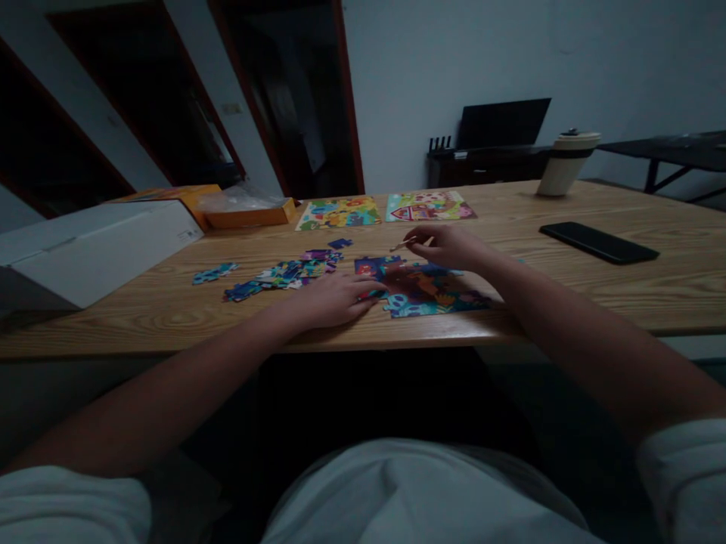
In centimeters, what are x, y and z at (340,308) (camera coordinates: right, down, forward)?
(-2.6, 5.9, 28.8)

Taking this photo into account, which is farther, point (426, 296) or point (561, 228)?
point (561, 228)

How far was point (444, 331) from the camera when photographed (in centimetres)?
30.4

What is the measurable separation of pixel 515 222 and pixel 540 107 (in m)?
2.468

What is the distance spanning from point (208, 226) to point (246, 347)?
1.921 feet

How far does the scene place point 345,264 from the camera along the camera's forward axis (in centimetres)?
45.8

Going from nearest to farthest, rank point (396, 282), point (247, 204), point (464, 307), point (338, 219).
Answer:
point (464, 307) < point (396, 282) < point (247, 204) < point (338, 219)

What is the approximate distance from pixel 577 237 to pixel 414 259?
0.321 m

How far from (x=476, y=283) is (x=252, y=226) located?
61.4 cm

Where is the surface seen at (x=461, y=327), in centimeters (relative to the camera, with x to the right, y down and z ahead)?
(12.6, 9.4, 30.9)

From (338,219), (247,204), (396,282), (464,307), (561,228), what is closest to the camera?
(464,307)

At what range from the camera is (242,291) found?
40.9 centimetres

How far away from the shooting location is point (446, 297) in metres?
0.353

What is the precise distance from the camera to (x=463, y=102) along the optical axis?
6.502 feet

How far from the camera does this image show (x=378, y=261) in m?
0.456

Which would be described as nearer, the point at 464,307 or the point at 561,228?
the point at 464,307

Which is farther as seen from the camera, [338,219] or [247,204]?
[338,219]

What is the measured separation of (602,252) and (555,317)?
0.291 meters

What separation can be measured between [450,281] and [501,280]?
10.2 centimetres

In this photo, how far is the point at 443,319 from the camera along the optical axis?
0.321m

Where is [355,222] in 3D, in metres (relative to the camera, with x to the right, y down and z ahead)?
(-0.019, -0.178, 0.641)

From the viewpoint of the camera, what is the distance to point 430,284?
0.382 metres

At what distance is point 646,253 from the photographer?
1.300ft
